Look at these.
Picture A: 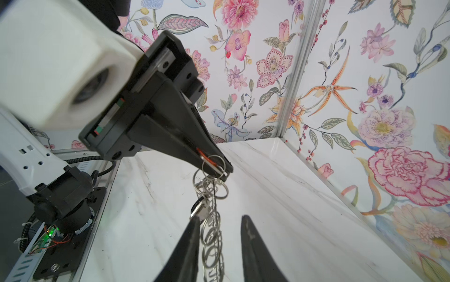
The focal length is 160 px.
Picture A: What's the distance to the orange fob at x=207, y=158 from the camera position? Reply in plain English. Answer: In camera coordinates, the orange fob at x=207, y=158 has a depth of 4.7 inches.
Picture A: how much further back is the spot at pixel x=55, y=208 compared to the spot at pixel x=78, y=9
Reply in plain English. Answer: Subtracting the depth of the spot at pixel x=78, y=9 from that of the spot at pixel x=55, y=208 gives 9.9 inches.
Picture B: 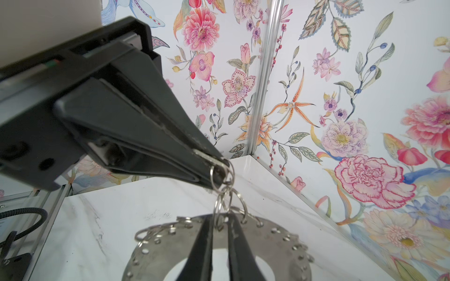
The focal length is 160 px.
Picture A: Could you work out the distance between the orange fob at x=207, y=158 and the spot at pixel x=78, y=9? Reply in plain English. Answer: Straight-line distance, the orange fob at x=207, y=158 to the spot at pixel x=78, y=9: 3.7 inches.
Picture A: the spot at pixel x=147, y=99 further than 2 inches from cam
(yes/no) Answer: yes
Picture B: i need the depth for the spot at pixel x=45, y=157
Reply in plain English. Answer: Measured from the camera, the spot at pixel x=45, y=157 is 2.9 inches away.
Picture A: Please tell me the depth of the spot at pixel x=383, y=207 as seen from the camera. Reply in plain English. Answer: Judging by eye, the spot at pixel x=383, y=207 is 17.8 inches from the camera.
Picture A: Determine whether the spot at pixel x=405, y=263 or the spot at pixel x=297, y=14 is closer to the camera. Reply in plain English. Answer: Of the spot at pixel x=297, y=14 and the spot at pixel x=405, y=263, the one nearer the lens is the spot at pixel x=405, y=263.
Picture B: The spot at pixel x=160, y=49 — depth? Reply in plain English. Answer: The spot at pixel x=160, y=49 has a depth from the camera of 19.7 inches.
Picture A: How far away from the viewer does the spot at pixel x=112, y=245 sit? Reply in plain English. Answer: The spot at pixel x=112, y=245 sits 14.0 inches from the camera.
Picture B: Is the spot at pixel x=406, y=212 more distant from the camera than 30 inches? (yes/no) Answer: no
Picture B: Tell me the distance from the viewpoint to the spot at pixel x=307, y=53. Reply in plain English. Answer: The z-distance from the camera to the spot at pixel x=307, y=53 is 21.4 inches.
